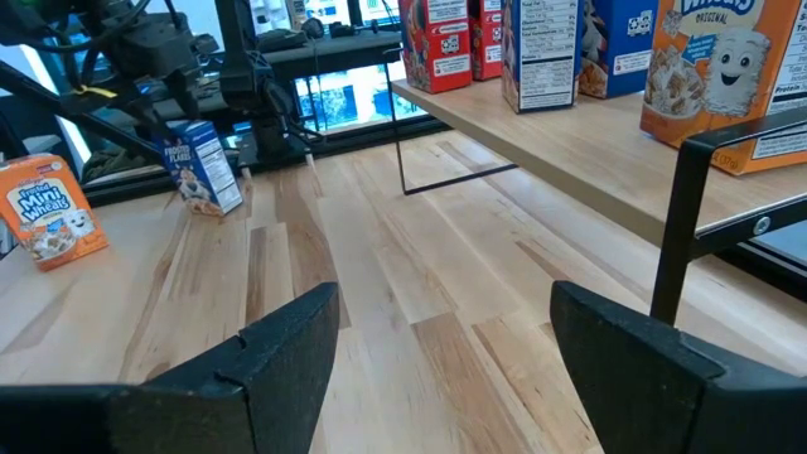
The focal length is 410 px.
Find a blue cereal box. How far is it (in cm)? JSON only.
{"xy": [194, 158], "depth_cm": 52.7}
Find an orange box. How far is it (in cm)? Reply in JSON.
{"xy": [46, 212], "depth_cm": 46.8}
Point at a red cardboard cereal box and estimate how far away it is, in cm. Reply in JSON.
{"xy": [488, 24], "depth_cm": 38.5}
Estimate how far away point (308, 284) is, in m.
0.40
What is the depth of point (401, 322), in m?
0.34
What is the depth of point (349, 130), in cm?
79.2
